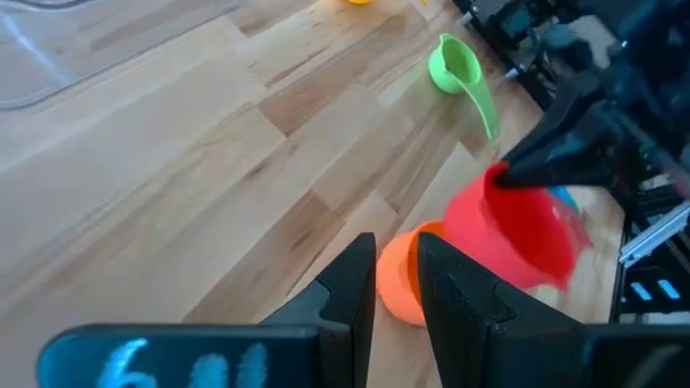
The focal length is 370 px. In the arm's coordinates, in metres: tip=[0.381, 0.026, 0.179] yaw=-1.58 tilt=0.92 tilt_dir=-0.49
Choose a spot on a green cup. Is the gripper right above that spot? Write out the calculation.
Green cup: at (460, 72)
Spot straight below the gripper: (241, 312)
Offset right in the image: about 0.217 m
Offset up in the image: about 0.293 m
Image right, in the arm's axes = (cos(yaw), sin(yaw)) = (cos(-1.58), sin(-1.58)) = (-0.009, -1.000)
Image up, in the arm's axes = (-sin(yaw), cos(yaw)) = (1.000, -0.009)
Move = offset right * image right + offset up * image up = 0.217 * (-0.009, -1.000) + 0.293 * (1.000, -0.009) = (0.291, -0.220) m
Goal = tip + move = (0.381, 0.026) + (0.291, -0.220) = (0.672, -0.194) m
Length of the move = sqrt(0.291^2 + (-0.220)^2) = 0.365 m
Lined up (within 0.02 m)? 0.365 >= 0.02, so no
